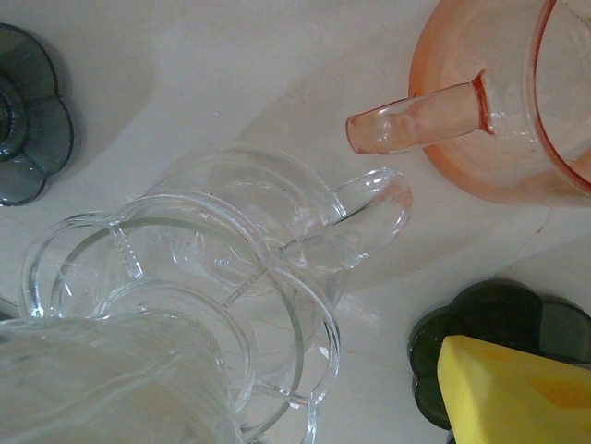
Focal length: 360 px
sensor-to-pixel (546, 230) distance:
18 centimeters.
closer one (pixel (472, 291), pixel (355, 425)):
Pixel (472, 291).
camera range to pixel (318, 188):
18 centimeters.
closer one (pixel (372, 153), pixel (409, 58)):
Pixel (372, 153).
